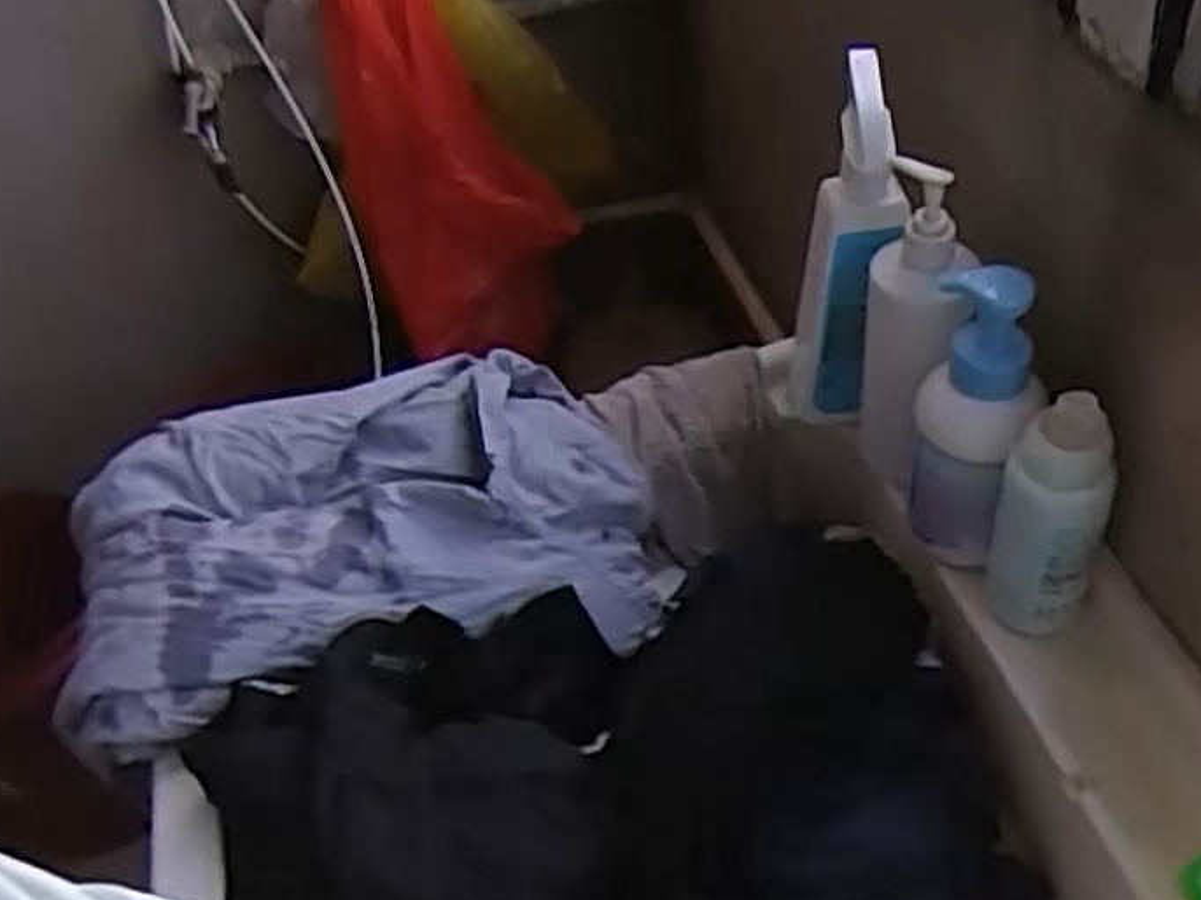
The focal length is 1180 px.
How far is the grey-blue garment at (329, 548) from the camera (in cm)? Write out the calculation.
Edge pixels: (54, 711), (678, 576)
Physical span ~ 41.0 cm
Apparent span = sqrt((678 - 54)**2 + (711 - 576)**2) = 638 px
Distance = focal length * physical span / apparent span = 1180 * 41.0 / 638 = 75.8 cm
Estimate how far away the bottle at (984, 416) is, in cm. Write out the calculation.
Edge pixels: (1012, 266), (944, 563)
Physical span ~ 17.9 cm
Apparent span = sqrt((1012 - 944)**2 + (563 - 266)**2) = 305 px
Distance = focal length * physical span / apparent span = 1180 * 17.9 / 305 = 69.3 cm
